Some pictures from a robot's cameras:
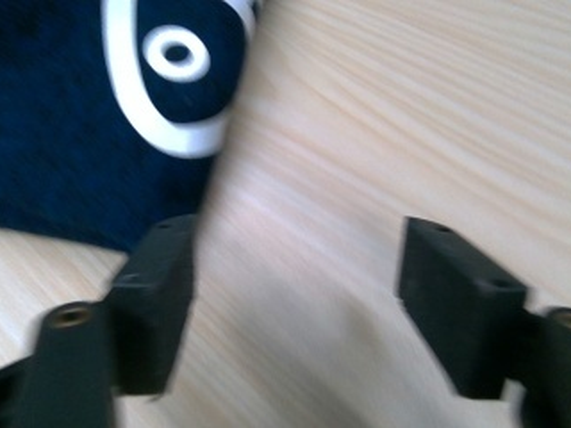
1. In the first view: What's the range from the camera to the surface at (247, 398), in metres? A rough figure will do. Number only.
0.12
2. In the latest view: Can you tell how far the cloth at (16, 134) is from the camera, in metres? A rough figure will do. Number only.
0.13
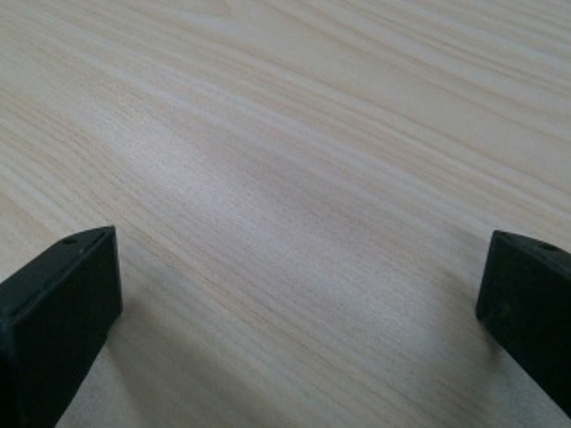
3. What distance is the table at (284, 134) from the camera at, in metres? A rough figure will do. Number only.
0.13
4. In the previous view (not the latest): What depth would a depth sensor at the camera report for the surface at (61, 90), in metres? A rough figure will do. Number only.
0.14
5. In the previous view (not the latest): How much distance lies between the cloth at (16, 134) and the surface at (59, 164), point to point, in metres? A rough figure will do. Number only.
0.02
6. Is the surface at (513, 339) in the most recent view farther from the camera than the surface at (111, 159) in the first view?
Nope
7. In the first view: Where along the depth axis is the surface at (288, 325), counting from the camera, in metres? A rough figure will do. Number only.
0.13
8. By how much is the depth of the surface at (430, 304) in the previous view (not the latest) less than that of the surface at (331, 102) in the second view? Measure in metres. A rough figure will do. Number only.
0.05
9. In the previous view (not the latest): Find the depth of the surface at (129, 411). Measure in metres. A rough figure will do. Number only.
0.11
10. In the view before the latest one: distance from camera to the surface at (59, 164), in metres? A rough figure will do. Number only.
0.13
